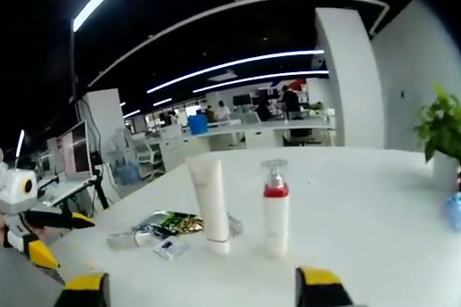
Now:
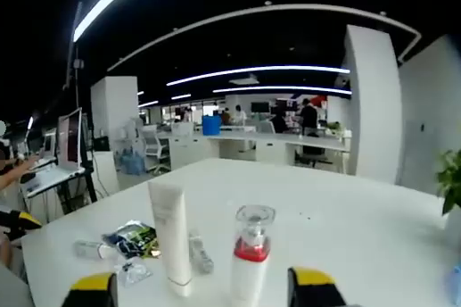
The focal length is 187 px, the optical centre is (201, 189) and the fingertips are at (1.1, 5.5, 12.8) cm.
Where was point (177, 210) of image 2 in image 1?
[215, 177]
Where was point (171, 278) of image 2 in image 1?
[211, 239]
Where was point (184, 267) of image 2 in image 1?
[222, 226]
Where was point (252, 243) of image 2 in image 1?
[276, 185]
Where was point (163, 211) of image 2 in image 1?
[203, 177]
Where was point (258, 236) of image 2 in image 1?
[279, 178]
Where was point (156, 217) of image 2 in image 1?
[196, 184]
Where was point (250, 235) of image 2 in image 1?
[273, 178]
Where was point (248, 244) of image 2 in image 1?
[273, 187]
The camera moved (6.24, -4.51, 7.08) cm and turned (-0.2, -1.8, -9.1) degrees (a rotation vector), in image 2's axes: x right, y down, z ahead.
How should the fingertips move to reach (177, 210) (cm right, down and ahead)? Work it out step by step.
In image 1: (215, 177)
Lens distortion: small
Corrected for the turn = (215, 177) rotated by (0.2, 1.8, 9.1) degrees = (223, 179)
Disparity in x = 223 − 177 = 46 px
Pixels from centre = 223 − 201 = 22 px
Depth = (focal length × move right − pixels from centre × move ahead) / disparity = (187 × 6.24 − 22 × 7.08) / 46 = (1166.88 − 155.76) / 46 = 1011.12 / 46 = 22.0 cm
Right of the camera = (x − centre x) × depth / focal length = (177 − 201) × 22.0 / 187 = -2.8 cm
Down from the camera = (y − centre y) × depth / focal length = (210 − 189) × 22.0 / 187 = 2.5 cm
Offset = (right, down, depth) − fingertips = (-2.8, 2.5, 22.0) − (1.1, 5.5, 12.8) = (-3.9, -3.0, 9.2) cm
Would the fingertips close on that exact spot? no
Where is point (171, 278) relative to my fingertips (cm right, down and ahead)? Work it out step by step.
In image 1: (211, 239)
Lens distortion: too large to triangulate
Estimated depth ≈ 25.9 cm
Right of the camera ≈ -4.6 cm
Down from the camera ≈ 13.6 cm
Offset = (right, down, depth) − fingertips = (-4.6, 13.6, 25.9) − (1.1, 5.5, 12.8) = (-5.7, 8.1, 13.1) cm
Would the fingertips close on that exact spot? no
